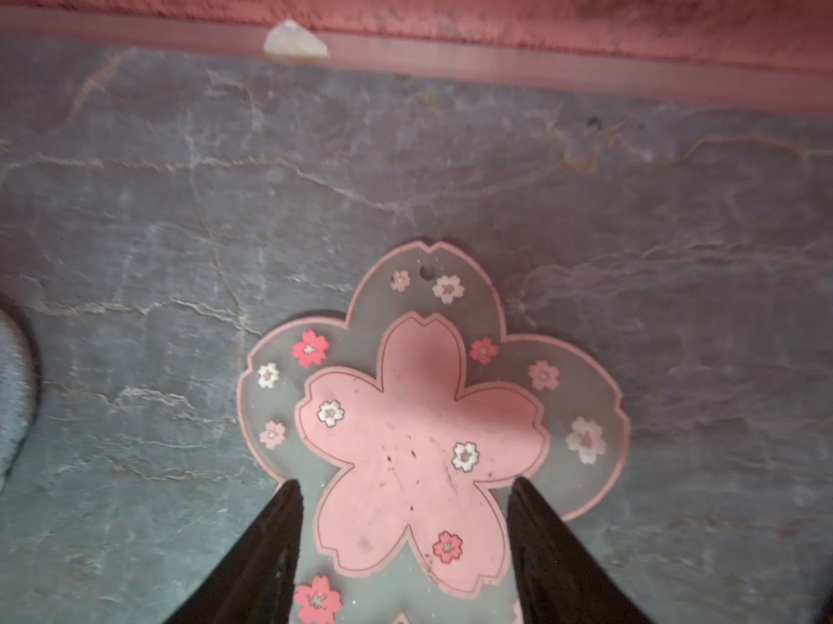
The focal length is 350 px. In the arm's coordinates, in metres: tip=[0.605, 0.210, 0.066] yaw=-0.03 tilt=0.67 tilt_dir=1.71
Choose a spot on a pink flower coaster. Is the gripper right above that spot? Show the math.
Pink flower coaster: at (420, 442)
Going straight down, the gripper lands at: (417, 466)
Error right in the image ~ 0.002 m
Error up in the image ~ 0.009 m
Image right, in the arm's axes = (cos(yaw), sin(yaw)) = (cos(-0.03), sin(-0.03)) = (1.000, -0.030)
Image up, in the arm's axes = (-sin(yaw), cos(yaw)) = (0.030, 1.000)
Move = error right * image right + error up * image up = 0.002 * (1.000, -0.030) + 0.009 * (0.030, 1.000) = (0.002, 0.009) m
New position = tip + move = (0.605, 0.210) + (0.002, 0.009) = (0.607, 0.219) m
Distance to move = sqrt(0.002**2 + 0.009**2) = 0.009 m
Lined up (within 0.02 m)? 0.009 < 0.02, so yes
